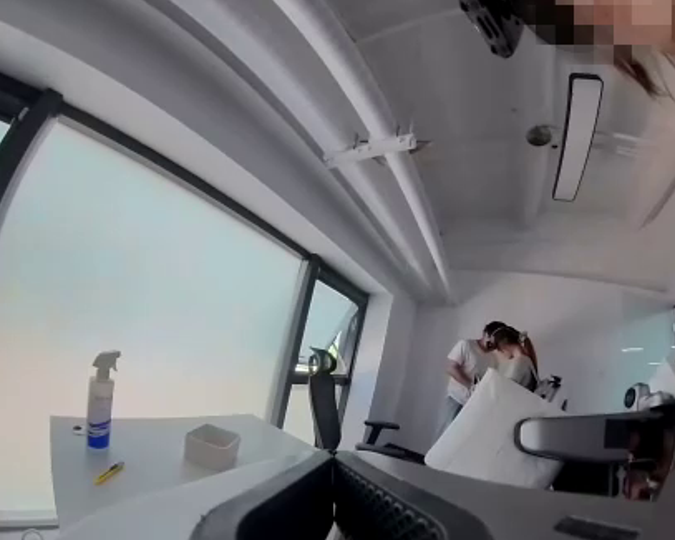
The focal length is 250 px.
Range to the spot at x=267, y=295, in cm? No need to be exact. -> 149 cm
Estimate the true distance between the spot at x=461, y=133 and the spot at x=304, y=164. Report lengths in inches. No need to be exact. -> 63 in
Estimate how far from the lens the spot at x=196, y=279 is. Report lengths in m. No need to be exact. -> 1.12 m
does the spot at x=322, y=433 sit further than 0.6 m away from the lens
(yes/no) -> Yes
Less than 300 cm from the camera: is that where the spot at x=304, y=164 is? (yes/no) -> Yes
